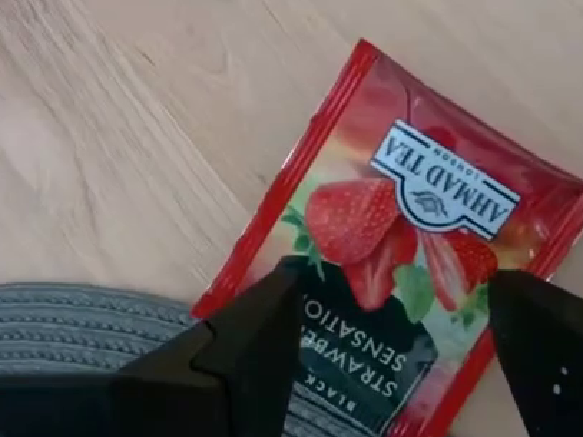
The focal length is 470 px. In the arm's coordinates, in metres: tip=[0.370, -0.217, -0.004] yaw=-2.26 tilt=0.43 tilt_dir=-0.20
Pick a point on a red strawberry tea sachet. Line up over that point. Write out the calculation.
Red strawberry tea sachet: pixel (414, 250)
Going straight down, the gripper lands at: (397, 280)
Gap right in the image ≈ 0.005 m
Gap up in the image ≈ 0.008 m
Image right, in the arm's axes = (cos(yaw), sin(yaw)) = (cos(-2.26), sin(-2.26)) = (-0.636, -0.772)
Image up, in the arm's axes = (-sin(yaw), cos(yaw)) = (0.772, -0.636)
Move = gap right × image right + gap up × image up = 0.005 × (-0.636, -0.772) + 0.008 × (0.772, -0.636) = (0.003, -0.009) m
Goal = tip + move = (0.370, -0.217) + (0.003, -0.009) = (0.373, -0.226) m
Distance to move = √(0.003² + (-0.009)²) = 0.009 m
Already lined up (within 0.02 m)? 0.009 < 0.02, so yes
